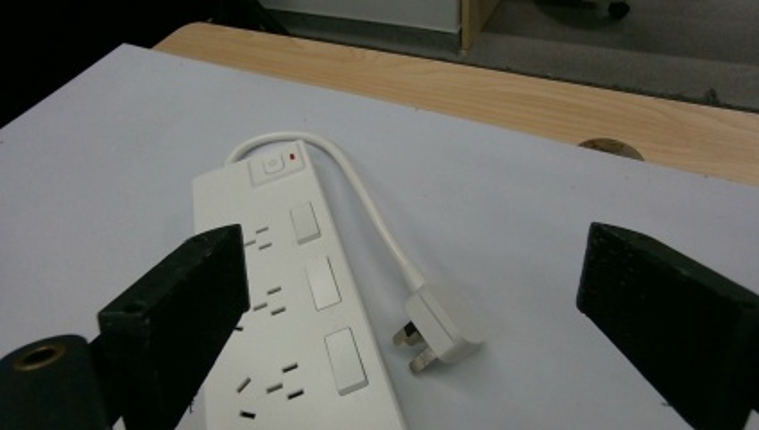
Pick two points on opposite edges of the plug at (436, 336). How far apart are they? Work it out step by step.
True size ≈ 3.4 cm
Edges: (410, 300), (454, 360)
Apparent size = √((454 - 410)² + (360 - 300)²) = 74 px
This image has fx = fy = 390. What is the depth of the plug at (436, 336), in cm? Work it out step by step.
Distance = focal length × true size / apparent size = 390 × 3.4 / 74 = 17.9 cm
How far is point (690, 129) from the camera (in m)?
0.291
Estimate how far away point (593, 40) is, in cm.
132.5
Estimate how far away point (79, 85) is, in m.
0.433
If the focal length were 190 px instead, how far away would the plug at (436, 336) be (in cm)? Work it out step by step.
Distance = focal length × true size / apparent size = 190 × 3.4 / 74 = 8.7 cm
